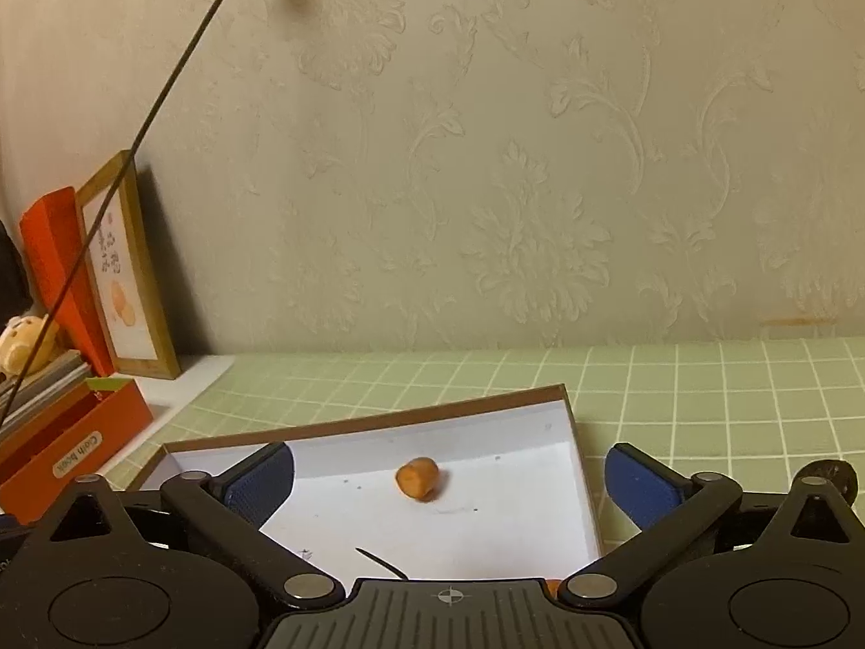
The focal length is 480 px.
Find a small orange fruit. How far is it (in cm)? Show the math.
Pixel: (417, 477)
Endpoints: (409, 496), (425, 457)
Size in pixels = sqrt((425 - 409)**2 + (496 - 457)**2) = 42 px
True size ~ 2.7 cm
Distance = focal length * true size / size in pixels = 480 * 2.7 / 42 = 30.9 cm
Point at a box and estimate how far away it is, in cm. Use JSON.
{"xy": [387, 418], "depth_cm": 31.6}
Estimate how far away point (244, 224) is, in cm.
54.7
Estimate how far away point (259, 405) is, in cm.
46.2
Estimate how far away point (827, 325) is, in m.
0.326
